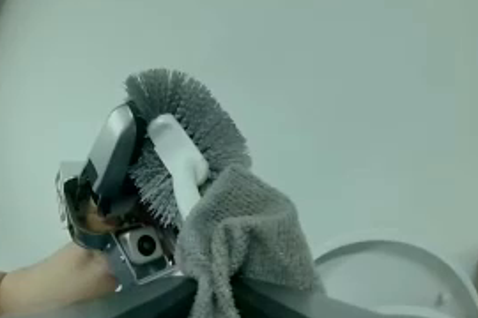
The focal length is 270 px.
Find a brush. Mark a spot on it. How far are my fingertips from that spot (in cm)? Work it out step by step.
Where the fingertips would meet: at (209, 268), depth ≈ 10.7 cm
Brush: at (199, 138), depth ≈ 18.9 cm
Ahead = object depth - fingertip depth = 18.9 - 10.7 = 8.2 cm
Right of the fingertips ≈ -1.2 cm
Down from the fingertips ≈ -5.6 cm
Straight-line distance = √(ahead² + right² + down²) = √(8.2² + (-1.2)² + (-5.6)²) = 10.0 cm
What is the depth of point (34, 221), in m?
1.38
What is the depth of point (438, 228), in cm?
51.1
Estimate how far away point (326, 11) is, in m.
0.53
